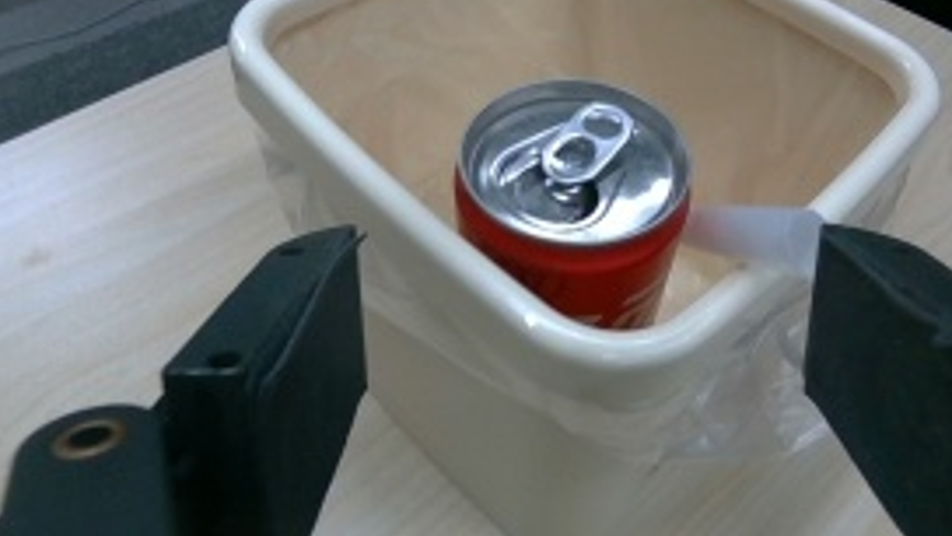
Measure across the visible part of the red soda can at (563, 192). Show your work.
Real span ≈ 5.2 cm
Edges: (460, 158), (679, 232)
Apparent span = √((679 - 460)² + (232 - 158)²) = 231 px
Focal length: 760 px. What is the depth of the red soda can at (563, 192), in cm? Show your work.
Distance from the camera = focal length · real span / apparent span = 760 · 5.2 / 231 = 17.1 cm
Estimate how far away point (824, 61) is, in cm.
24.2
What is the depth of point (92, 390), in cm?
29.5
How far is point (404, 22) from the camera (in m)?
0.255
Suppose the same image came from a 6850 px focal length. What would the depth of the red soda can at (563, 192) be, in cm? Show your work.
Distance from the camera = focal length · real span / apparent span = 6850 · 5.2 / 231 = 154.2 cm
